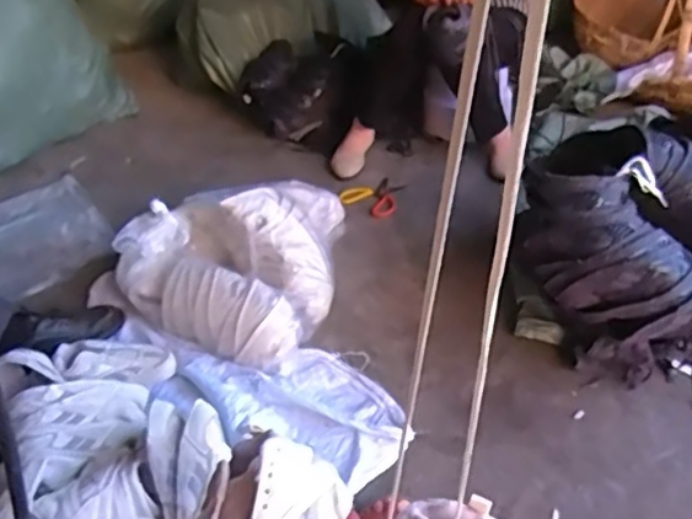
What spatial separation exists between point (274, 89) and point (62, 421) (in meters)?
1.072

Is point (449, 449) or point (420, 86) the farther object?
point (420, 86)

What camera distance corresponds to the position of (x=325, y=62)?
187.2 centimetres

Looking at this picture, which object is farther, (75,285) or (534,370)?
(75,285)

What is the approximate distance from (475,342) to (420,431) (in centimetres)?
28.1

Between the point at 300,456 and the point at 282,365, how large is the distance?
27.38 inches

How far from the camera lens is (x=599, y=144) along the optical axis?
1.243 metres

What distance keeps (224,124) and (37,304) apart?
2.744 ft

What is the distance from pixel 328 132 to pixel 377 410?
3.080ft

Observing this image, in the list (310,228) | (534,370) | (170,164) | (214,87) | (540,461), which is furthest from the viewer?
(214,87)

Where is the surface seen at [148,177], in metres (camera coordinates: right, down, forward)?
(-0.505, -0.209, 1.814)

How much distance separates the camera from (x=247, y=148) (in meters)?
1.851

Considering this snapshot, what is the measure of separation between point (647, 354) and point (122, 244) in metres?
0.978

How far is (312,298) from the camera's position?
1.314 metres

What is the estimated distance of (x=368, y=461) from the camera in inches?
44.10

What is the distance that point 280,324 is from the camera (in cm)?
125.4

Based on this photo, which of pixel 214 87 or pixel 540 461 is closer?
pixel 540 461

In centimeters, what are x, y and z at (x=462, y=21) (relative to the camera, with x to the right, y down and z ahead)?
(25.8, -52.4, 151.8)

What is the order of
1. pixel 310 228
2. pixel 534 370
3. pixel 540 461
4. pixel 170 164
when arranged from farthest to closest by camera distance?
pixel 170 164
pixel 310 228
pixel 534 370
pixel 540 461

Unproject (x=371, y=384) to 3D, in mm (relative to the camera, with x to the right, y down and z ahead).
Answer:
(47, 227, 1265)

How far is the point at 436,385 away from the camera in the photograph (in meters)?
1.260

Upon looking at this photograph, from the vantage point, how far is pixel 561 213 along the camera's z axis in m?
1.181

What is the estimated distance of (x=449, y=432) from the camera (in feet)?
3.799
